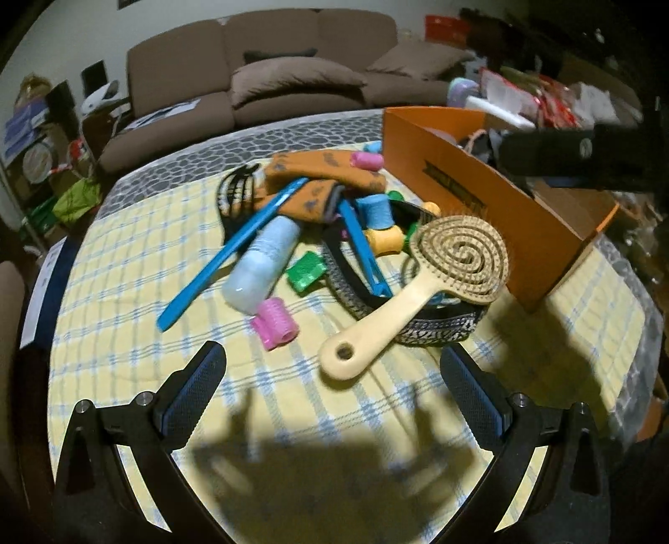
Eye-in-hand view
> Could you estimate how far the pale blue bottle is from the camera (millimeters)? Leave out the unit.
199
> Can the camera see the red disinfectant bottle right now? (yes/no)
No.
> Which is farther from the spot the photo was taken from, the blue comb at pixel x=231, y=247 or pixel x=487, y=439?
blue comb at pixel x=231, y=247
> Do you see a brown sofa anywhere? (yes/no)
Yes.
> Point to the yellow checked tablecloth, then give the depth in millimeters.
x=138, y=293, 208 millimetres
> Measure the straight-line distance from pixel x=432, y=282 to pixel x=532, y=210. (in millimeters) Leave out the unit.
107
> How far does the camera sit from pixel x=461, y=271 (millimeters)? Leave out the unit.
172
